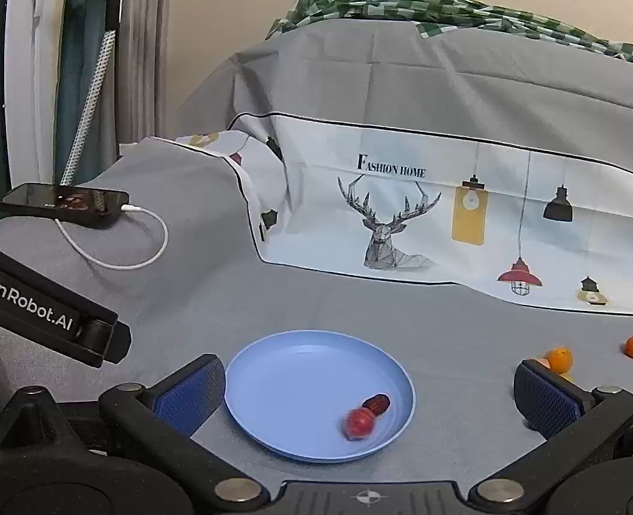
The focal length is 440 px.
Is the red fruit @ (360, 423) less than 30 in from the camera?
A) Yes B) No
A)
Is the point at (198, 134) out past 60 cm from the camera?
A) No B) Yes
B)
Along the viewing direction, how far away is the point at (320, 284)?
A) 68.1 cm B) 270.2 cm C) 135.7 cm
A)
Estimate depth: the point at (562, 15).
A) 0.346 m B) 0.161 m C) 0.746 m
C)
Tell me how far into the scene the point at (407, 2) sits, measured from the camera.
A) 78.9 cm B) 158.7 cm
A)
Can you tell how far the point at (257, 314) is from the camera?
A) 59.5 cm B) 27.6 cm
A)
